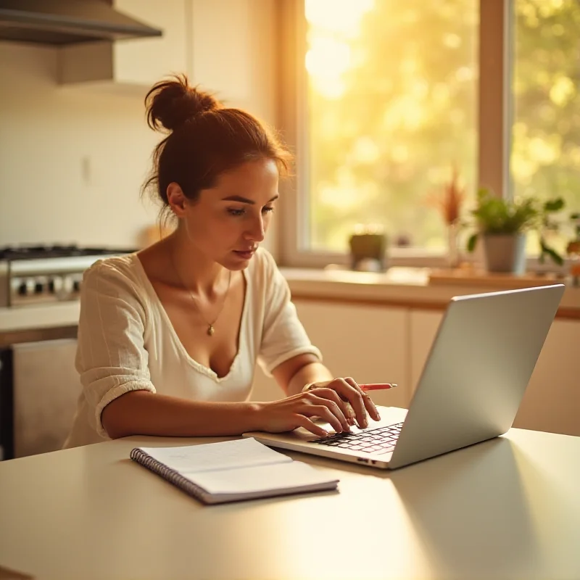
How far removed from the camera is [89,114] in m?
3.61

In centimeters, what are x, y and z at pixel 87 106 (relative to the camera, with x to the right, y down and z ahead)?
(-81, -73, 360)

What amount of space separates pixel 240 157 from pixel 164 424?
563 mm

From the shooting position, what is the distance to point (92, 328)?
163cm

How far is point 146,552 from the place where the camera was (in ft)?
3.07

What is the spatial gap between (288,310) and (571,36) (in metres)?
1.76

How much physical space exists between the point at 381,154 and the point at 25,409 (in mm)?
1802

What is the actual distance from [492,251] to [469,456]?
1763 mm

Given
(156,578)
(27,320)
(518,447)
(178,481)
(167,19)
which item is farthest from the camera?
(167,19)

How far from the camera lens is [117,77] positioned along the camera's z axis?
3.29 m

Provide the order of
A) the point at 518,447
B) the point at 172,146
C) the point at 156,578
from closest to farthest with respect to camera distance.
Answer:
1. the point at 156,578
2. the point at 518,447
3. the point at 172,146

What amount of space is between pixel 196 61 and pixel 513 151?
128 cm

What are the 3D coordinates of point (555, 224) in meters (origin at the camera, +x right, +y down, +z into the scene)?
(0.87, -0.21, 2.96)

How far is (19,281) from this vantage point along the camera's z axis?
2.93 metres

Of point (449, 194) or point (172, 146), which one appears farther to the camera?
point (449, 194)

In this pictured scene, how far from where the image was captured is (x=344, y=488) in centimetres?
116

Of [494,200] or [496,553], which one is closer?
[496,553]

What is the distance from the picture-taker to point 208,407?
147 centimetres

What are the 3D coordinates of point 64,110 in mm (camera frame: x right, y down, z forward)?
(-880, -702, 3539)

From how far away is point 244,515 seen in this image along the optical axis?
3.45ft

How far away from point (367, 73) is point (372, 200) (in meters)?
0.54

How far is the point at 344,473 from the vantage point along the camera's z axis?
123cm

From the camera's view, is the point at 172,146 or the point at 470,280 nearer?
the point at 172,146
